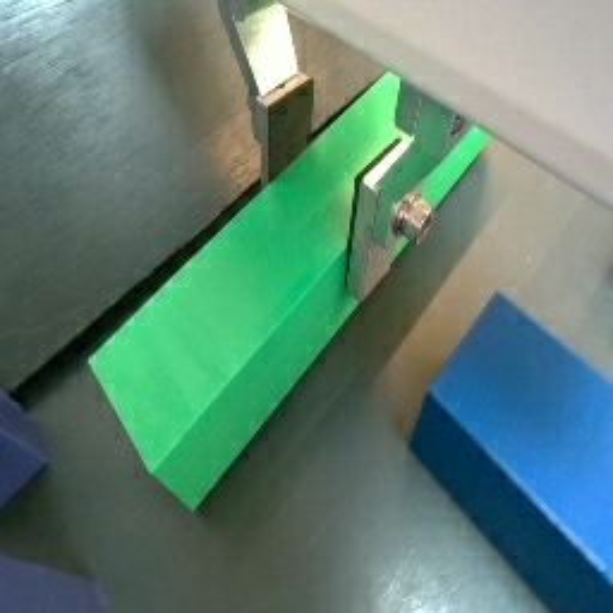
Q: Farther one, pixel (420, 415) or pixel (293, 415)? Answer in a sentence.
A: Looking at pixel (420, 415) and pixel (293, 415), the one further back is pixel (293, 415).
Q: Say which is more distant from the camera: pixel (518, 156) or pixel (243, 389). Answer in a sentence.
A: Of the two, pixel (518, 156) and pixel (243, 389), the farther is pixel (518, 156).
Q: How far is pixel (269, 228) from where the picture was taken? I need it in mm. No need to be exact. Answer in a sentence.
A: The distance between the lens and pixel (269, 228) is 142 millimeters.
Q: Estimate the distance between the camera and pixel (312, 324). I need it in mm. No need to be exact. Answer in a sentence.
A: The image puts pixel (312, 324) at a depth of 145 millimeters.
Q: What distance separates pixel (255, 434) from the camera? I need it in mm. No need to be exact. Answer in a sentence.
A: From where the picture was taken, pixel (255, 434) is about 144 millimeters away.
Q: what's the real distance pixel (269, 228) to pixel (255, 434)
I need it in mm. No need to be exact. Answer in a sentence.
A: The distance from pixel (269, 228) to pixel (255, 434) is 59 millimeters.
